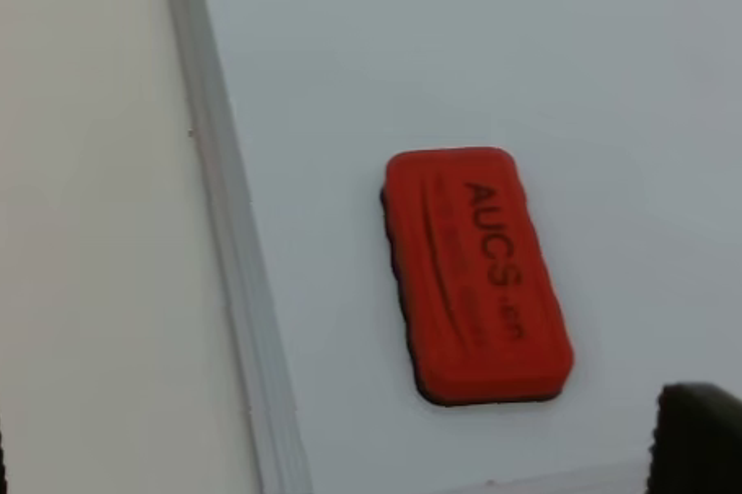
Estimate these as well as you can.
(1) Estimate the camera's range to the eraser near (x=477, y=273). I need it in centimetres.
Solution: Approx. 39.3 cm
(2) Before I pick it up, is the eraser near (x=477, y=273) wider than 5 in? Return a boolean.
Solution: False
